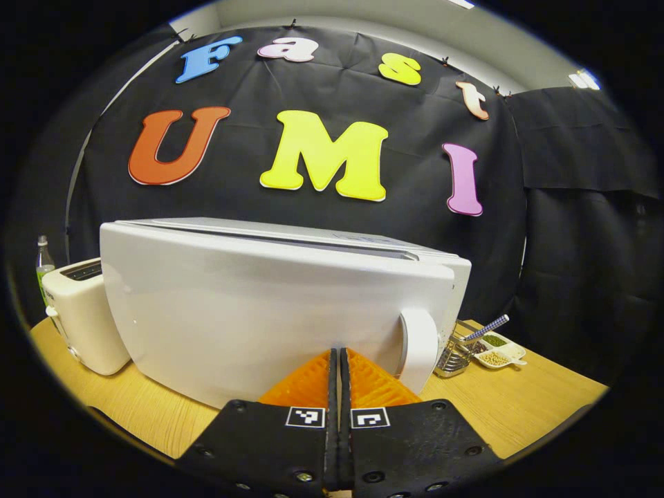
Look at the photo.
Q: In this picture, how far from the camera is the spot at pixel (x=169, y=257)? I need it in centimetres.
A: Approx. 13.0 cm.
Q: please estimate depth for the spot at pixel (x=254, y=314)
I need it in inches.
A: Approx. 5.5 in.
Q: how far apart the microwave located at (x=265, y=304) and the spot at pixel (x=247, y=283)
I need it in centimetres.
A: Approx. 2.0 cm.
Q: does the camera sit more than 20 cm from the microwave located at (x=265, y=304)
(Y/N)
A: N.
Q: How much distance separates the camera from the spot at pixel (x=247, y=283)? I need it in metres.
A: Approx. 0.138 m.
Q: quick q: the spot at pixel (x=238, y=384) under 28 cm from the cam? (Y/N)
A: Y.
